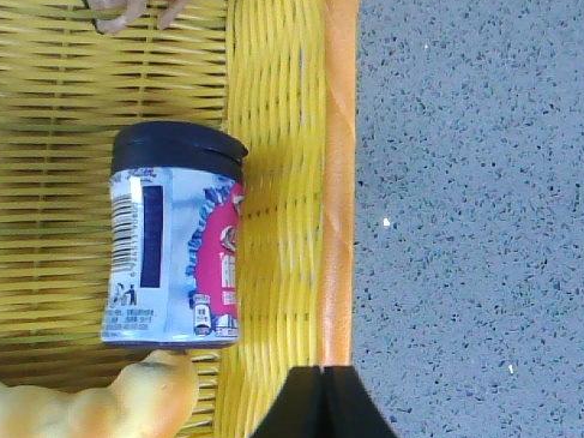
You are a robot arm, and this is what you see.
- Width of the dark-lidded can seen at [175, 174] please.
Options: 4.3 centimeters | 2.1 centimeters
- 4.3 centimeters
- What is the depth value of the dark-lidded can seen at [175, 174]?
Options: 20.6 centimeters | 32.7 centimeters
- 20.6 centimeters
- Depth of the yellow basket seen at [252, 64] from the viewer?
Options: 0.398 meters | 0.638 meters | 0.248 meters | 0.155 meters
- 0.248 meters
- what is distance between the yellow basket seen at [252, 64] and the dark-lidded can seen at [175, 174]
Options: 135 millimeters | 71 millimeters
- 71 millimeters
